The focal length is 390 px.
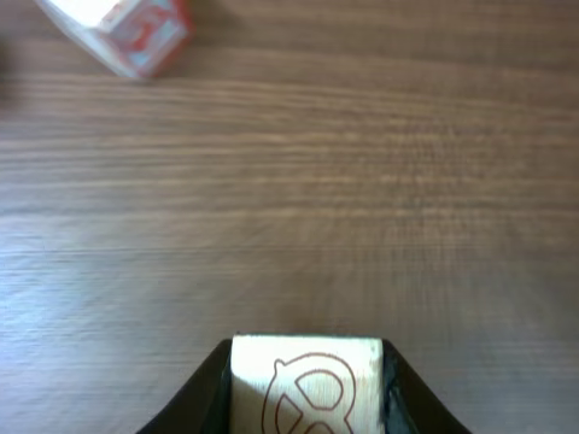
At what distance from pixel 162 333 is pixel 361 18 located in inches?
5.21

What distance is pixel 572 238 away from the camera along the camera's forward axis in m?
0.128

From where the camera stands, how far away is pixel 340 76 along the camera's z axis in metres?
0.142

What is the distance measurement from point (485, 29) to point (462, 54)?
1.5 centimetres

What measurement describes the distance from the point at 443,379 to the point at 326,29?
0.129 m

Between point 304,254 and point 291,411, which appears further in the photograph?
point 304,254

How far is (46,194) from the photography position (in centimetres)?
13.5

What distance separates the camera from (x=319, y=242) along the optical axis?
0.130 metres

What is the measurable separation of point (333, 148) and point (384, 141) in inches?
0.72

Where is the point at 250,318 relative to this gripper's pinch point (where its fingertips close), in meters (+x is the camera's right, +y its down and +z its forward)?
(-0.017, -0.002, 0.030)

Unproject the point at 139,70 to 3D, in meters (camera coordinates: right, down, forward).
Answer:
(-0.052, -0.051, 0.139)

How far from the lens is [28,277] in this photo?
0.129 meters

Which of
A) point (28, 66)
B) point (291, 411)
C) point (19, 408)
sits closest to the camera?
point (291, 411)

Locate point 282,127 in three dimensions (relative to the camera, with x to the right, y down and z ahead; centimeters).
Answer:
(-0.2, -3.2, 13.8)

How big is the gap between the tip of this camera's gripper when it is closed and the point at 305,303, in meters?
0.032

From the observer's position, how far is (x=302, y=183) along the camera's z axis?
0.439 ft

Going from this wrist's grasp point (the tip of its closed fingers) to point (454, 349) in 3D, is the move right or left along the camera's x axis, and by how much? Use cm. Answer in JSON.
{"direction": "right", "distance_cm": 4.8}

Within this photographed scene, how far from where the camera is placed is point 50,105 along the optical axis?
5.56 inches

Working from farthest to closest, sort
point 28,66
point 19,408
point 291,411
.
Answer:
point 28,66
point 19,408
point 291,411

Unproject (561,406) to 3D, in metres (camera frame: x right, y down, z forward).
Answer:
(0.086, 0.060, 0.118)

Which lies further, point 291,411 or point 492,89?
point 492,89

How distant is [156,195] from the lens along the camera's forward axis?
5.27 inches

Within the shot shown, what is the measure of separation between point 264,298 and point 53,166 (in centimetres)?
8.5

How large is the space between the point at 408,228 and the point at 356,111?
0.045 metres

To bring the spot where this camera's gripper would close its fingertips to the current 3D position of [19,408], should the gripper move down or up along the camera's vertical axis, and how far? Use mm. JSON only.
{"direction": "down", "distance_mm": 23}

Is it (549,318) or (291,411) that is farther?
(549,318)

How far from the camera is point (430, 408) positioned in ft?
0.202
